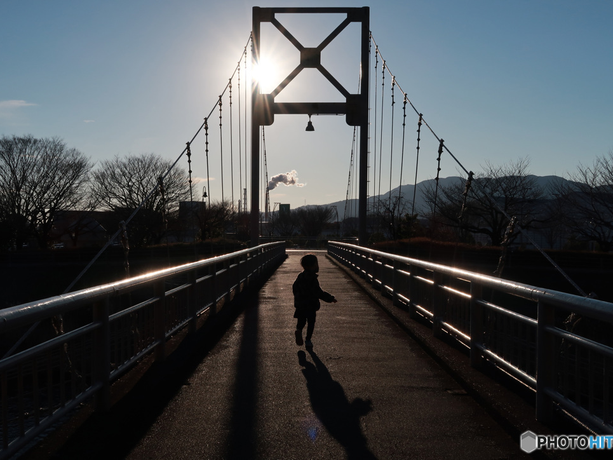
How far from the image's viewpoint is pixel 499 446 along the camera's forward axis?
13.0 feet

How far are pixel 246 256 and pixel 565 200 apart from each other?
1197 inches

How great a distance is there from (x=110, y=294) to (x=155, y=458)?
4.00 ft

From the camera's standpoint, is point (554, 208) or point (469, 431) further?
point (554, 208)

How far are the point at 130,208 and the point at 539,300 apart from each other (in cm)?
5547

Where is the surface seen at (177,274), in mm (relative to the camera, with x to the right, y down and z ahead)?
(-1354, 463, 6852)

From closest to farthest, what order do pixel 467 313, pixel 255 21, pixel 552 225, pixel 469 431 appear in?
pixel 469 431, pixel 467 313, pixel 255 21, pixel 552 225

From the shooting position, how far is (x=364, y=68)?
24.1m

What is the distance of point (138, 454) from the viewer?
12.4ft

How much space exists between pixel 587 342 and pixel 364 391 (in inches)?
86.3

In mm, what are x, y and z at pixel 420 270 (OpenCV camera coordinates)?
(1705, 602, 9734)

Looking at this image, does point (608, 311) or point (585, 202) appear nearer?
point (608, 311)

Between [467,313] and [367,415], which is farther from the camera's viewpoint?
[467,313]

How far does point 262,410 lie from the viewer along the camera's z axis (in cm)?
474

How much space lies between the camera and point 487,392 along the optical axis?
16.1ft

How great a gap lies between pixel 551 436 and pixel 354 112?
20.5 metres

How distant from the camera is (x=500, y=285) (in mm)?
5105

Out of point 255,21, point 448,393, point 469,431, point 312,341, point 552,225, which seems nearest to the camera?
point 469,431

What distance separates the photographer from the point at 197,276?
8.46 metres

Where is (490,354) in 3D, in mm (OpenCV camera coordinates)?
(1542, 1045, 5464)

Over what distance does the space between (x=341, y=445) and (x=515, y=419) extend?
117 cm

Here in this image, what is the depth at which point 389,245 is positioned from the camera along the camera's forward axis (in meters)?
29.0

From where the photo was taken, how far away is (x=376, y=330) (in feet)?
29.4
